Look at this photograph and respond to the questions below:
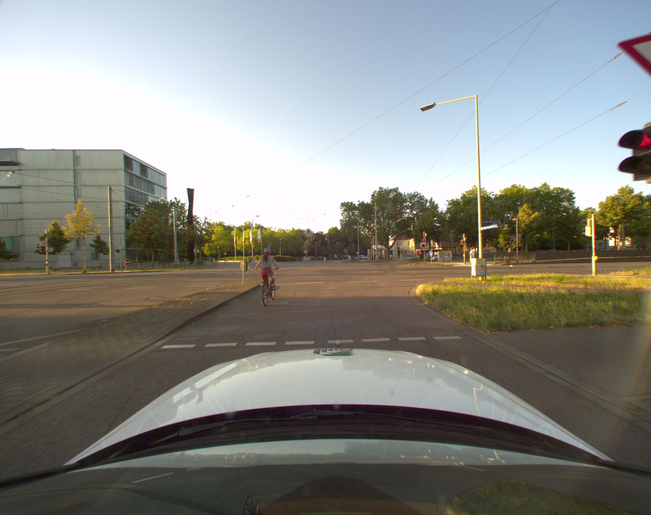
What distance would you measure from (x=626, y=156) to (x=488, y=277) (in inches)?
490

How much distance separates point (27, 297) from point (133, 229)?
148ft

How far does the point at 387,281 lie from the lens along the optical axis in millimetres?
13629

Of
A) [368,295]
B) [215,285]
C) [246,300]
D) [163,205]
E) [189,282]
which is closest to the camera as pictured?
[246,300]

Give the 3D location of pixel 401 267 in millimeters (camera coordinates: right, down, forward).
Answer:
(6597, 1087, 22573)

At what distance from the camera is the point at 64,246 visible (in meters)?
34.8

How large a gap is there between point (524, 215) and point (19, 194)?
10030 centimetres

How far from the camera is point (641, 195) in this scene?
24.7 meters

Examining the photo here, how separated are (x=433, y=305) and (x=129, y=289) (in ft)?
45.6

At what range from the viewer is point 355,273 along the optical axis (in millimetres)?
18642

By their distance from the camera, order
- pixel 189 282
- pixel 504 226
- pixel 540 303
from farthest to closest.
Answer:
pixel 504 226, pixel 189 282, pixel 540 303

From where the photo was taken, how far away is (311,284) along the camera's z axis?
12685 millimetres

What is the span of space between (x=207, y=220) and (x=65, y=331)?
51025 millimetres

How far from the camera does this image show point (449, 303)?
6967 millimetres

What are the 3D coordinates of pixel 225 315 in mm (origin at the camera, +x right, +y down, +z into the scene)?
(-2682, 1506, 6268)

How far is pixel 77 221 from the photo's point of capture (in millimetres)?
23365

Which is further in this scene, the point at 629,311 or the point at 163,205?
the point at 163,205

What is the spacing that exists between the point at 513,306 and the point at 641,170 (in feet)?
14.5

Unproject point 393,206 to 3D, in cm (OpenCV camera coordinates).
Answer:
(1417, -1090, 5412)

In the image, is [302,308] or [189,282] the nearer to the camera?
[302,308]

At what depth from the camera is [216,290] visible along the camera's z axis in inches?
393

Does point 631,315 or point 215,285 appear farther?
point 215,285

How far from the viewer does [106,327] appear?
5.03 metres
